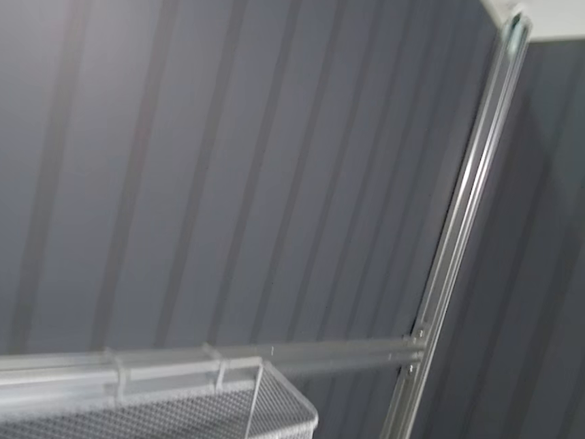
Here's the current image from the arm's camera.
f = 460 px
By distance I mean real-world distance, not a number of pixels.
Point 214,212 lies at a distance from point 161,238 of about 2.1 in.
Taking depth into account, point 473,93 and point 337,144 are 12.0 in apart.
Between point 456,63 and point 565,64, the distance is 6.9 in.
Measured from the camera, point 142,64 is 13.4 in away.
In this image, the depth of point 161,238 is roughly 14.7 in.
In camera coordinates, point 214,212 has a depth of 16.0 in.
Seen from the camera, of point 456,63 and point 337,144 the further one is point 456,63.
